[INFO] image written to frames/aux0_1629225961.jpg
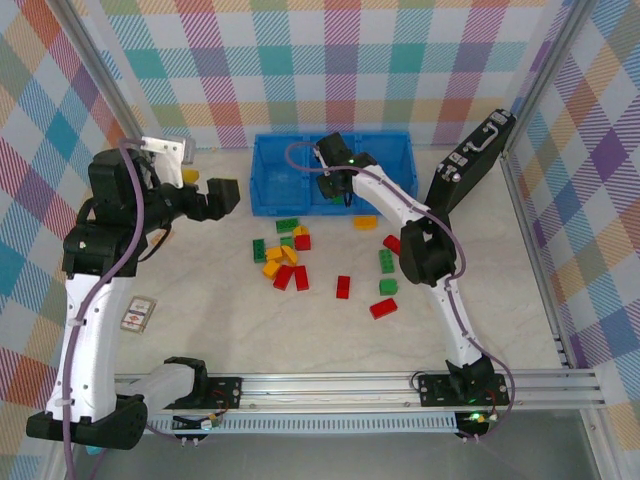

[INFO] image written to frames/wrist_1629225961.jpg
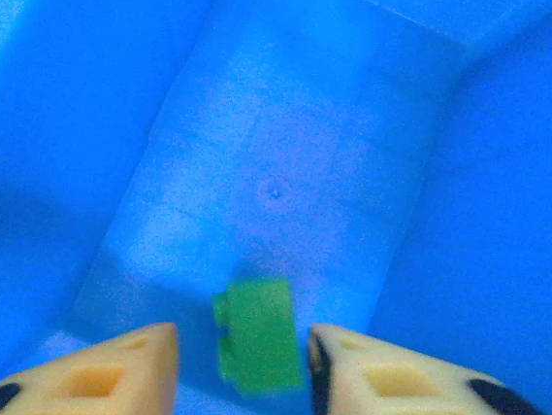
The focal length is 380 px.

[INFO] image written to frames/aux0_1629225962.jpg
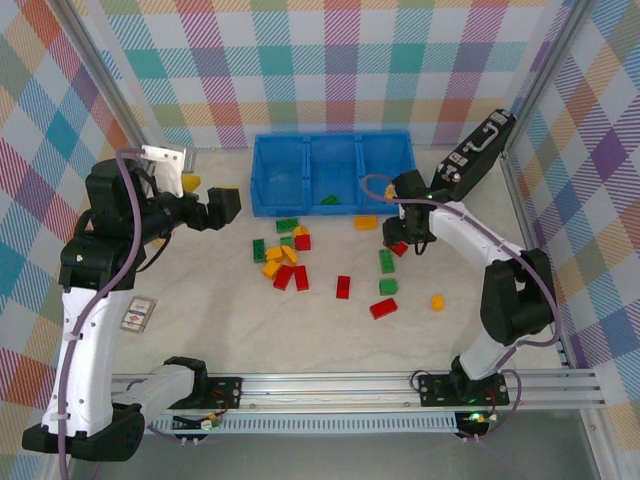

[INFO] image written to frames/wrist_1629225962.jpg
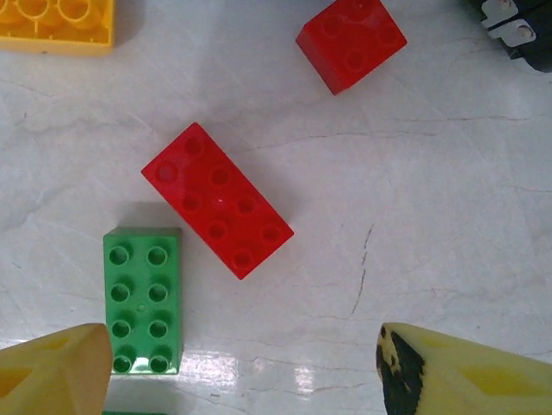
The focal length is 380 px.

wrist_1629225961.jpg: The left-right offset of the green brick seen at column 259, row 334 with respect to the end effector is 6 mm to the right.
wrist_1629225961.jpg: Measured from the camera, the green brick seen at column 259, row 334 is 126 mm away.
